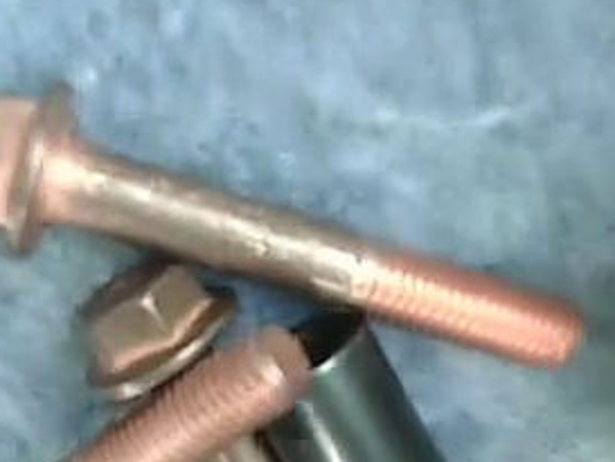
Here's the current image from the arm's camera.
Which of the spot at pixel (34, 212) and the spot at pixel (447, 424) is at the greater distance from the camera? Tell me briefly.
That would be the spot at pixel (447, 424).
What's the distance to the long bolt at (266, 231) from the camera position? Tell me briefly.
About 12cm from the camera.
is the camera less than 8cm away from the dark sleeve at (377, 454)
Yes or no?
No
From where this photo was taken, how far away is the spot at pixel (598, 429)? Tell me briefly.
Roughly 14cm.
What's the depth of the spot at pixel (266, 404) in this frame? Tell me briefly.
That's 11cm.
